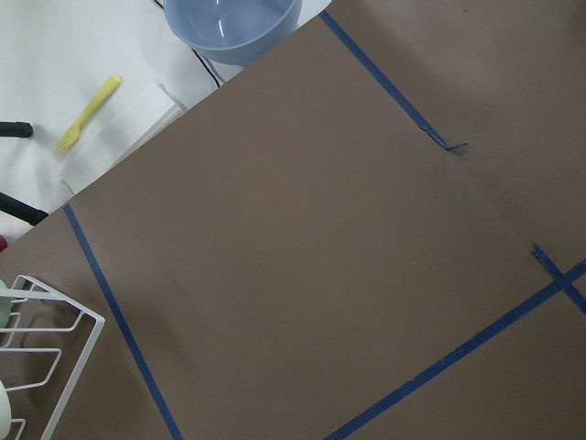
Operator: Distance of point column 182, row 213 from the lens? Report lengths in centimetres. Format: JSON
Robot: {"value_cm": 49.9}
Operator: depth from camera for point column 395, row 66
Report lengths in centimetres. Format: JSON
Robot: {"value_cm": 48.0}
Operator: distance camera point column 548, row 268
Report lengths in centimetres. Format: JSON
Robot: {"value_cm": 39.8}
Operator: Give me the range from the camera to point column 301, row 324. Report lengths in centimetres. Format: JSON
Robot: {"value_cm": 43.9}
